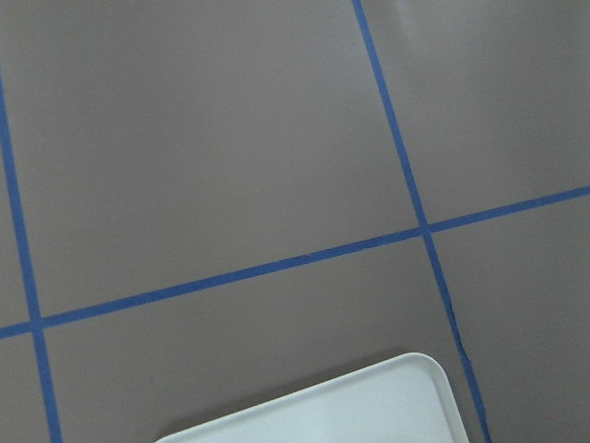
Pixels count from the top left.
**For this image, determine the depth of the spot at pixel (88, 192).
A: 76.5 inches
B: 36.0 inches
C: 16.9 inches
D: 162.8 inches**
C

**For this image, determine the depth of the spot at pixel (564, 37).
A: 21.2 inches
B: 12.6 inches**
A

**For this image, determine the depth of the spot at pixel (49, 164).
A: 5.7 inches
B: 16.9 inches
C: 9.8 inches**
B

